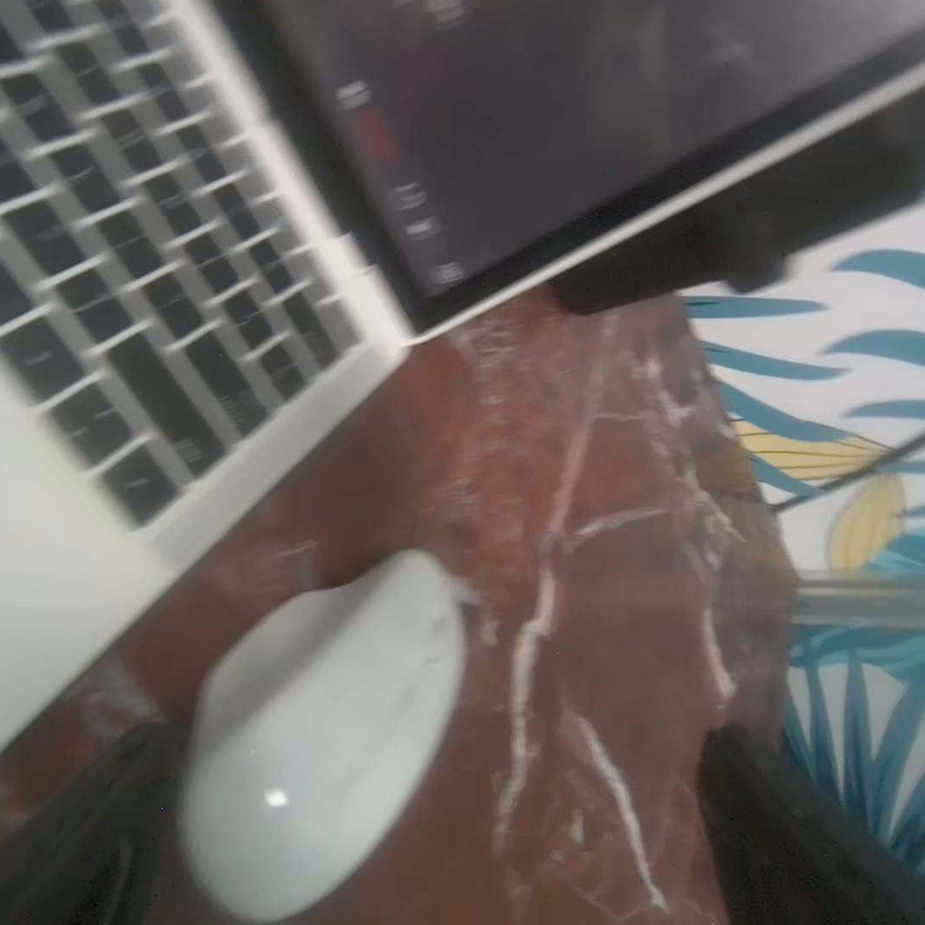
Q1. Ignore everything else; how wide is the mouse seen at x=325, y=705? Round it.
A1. 7 cm

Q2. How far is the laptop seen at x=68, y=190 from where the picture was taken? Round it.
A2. 16 cm

